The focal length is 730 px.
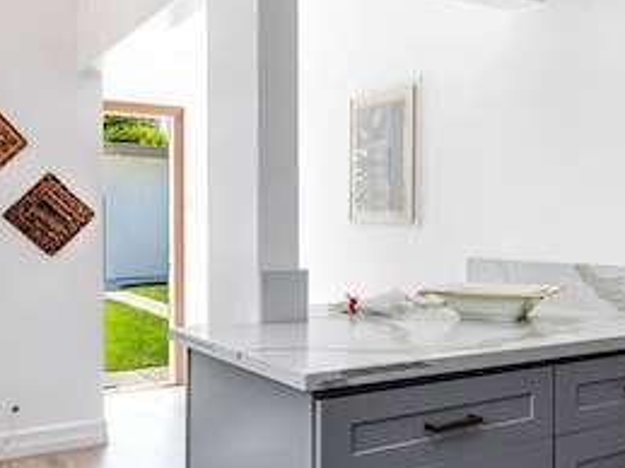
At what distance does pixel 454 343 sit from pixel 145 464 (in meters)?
2.40

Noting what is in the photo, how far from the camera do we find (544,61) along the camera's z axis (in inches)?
107

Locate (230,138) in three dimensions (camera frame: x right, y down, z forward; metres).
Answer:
(-0.26, -0.29, 2.23)

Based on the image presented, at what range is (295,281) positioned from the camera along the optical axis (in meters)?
2.13

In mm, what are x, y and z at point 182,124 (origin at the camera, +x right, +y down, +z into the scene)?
(-965, -803, 5303)

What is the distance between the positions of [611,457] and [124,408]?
3466 mm

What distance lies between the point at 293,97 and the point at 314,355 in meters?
0.90

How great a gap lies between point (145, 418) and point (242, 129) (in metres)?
2.90

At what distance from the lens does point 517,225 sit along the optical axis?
2.84 meters

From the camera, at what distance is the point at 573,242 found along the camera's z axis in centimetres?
260

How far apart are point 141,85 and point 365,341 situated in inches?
149

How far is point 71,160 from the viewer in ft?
12.8

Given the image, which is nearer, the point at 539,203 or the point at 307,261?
the point at 539,203

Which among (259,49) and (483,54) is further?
(483,54)

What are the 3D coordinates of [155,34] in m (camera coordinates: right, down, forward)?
(-0.69, -0.87, 3.15)

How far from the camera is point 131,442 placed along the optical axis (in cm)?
401

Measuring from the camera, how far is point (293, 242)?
217cm

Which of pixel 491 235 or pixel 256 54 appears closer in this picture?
pixel 256 54

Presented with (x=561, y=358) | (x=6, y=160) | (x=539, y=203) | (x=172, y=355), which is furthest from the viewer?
(x=172, y=355)

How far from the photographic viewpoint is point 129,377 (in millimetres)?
5744

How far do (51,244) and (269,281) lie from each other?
7.12ft

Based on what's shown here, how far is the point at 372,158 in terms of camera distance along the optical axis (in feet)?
12.2

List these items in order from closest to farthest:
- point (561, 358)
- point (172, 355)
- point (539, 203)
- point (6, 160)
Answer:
point (561, 358) < point (539, 203) < point (6, 160) < point (172, 355)
